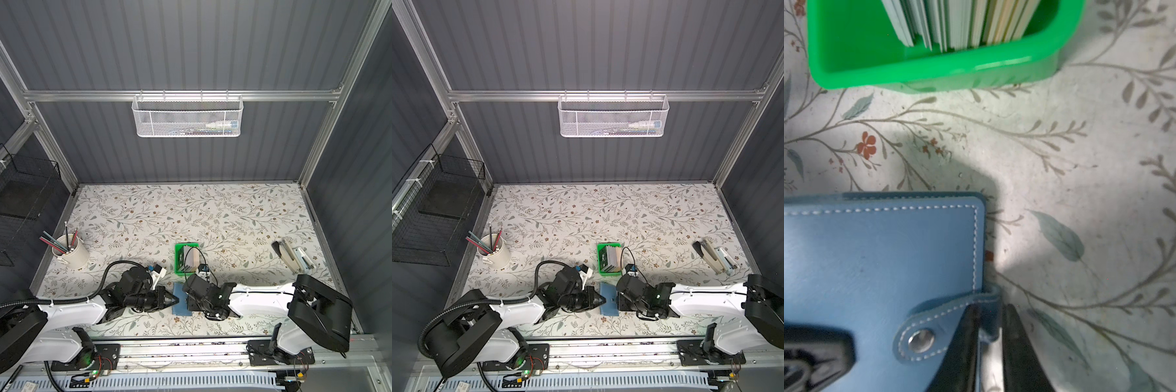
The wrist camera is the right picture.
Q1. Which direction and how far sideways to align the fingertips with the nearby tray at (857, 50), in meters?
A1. 0.054 meters to the left

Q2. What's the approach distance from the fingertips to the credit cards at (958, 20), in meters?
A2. 0.032 meters

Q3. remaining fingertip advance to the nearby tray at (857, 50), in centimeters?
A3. 4.5 centimeters

